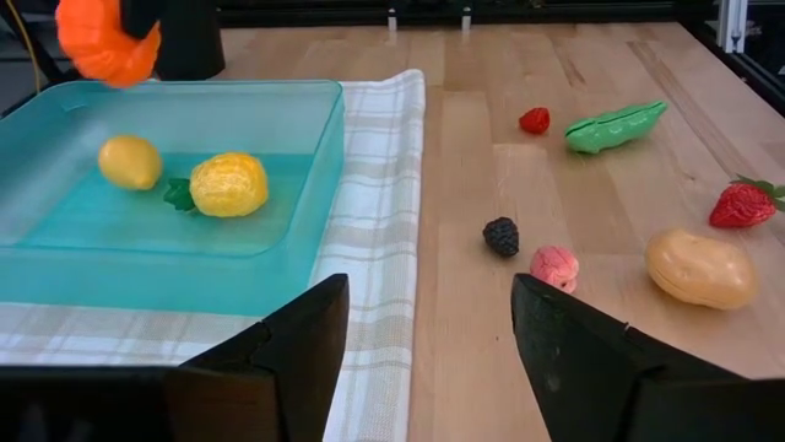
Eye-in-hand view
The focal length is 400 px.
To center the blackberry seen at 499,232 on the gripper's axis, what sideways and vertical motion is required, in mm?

In the gripper's own frame, pointing the fingers straight at the blackberry seen at 499,232 calls for a shift of 58 mm right and 39 mm down.

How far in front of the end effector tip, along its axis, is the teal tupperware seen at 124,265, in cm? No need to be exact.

Still 9 cm.

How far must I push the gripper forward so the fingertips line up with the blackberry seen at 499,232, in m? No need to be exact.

0.15 m.

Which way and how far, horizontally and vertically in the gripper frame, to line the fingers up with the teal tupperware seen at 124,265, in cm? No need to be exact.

It's 15 cm left and 4 cm down in the gripper's frame.

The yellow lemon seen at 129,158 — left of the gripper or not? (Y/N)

Y

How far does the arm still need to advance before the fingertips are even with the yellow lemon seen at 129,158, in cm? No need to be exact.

Around 21 cm forward.

